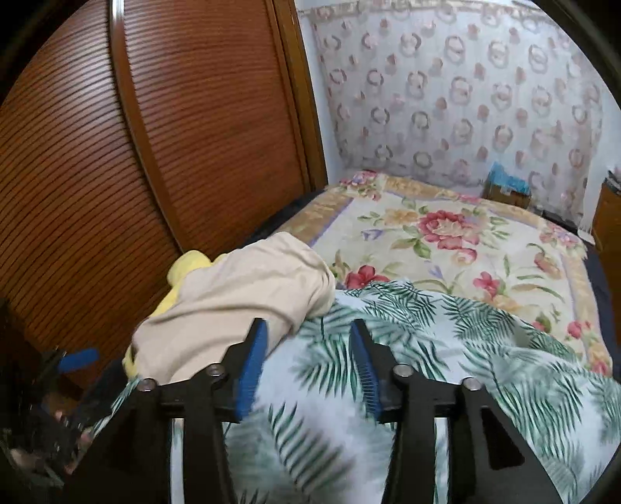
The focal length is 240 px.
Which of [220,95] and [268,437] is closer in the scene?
[268,437]

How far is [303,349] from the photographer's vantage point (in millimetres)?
225

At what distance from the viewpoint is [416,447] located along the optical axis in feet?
0.148

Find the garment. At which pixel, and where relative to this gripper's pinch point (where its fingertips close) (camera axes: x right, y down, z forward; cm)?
[241, 295], offset (-7.1, -0.8, 12.3)

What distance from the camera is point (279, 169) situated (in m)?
1.006

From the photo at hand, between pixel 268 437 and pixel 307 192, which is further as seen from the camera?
pixel 307 192

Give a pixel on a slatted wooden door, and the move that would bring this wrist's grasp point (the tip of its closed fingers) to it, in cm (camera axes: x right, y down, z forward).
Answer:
[155, 136], offset (-44.3, -42.1, 40.8)

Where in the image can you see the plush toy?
[186,268]

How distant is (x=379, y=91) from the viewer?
1385 mm

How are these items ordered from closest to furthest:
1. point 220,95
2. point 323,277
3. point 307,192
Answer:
point 323,277
point 220,95
point 307,192

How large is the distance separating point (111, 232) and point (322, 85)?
6.138ft

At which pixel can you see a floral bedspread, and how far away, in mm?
[446, 240], 714 mm

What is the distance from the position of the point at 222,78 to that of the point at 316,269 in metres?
0.806

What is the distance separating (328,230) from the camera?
0.833m

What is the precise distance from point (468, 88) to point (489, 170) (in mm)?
589

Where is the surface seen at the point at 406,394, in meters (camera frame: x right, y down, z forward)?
(0.031, 0.039, 0.065)

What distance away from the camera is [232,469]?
14.0 centimetres

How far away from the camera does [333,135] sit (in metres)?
1.835

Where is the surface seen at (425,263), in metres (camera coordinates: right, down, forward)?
(0.341, -0.013, 0.651)

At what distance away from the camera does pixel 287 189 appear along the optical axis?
1.086m

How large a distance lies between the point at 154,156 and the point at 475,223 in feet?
3.683
